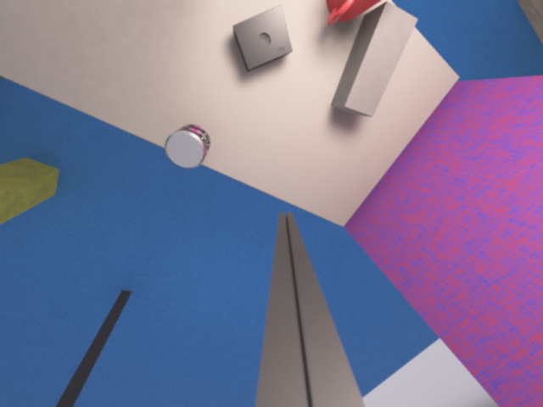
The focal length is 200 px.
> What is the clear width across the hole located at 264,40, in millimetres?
24
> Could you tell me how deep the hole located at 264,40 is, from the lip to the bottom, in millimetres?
7
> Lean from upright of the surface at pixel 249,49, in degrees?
90
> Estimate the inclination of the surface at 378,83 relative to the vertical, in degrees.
90
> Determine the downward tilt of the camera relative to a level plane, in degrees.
61
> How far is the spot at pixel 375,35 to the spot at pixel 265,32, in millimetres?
210
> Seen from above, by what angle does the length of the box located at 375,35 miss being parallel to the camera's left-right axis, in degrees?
73
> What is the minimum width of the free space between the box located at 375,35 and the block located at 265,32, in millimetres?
136
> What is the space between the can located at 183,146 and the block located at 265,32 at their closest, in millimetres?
156
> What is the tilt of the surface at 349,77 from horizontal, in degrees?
90
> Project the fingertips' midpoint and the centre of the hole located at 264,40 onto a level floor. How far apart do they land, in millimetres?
164
